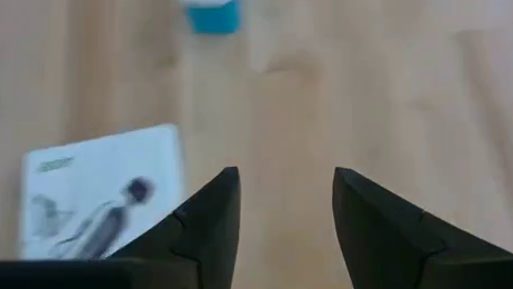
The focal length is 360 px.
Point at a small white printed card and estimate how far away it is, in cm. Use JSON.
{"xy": [103, 182], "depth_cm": 20.0}
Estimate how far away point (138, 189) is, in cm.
19.8
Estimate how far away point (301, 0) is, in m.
0.25
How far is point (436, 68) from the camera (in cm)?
22.8
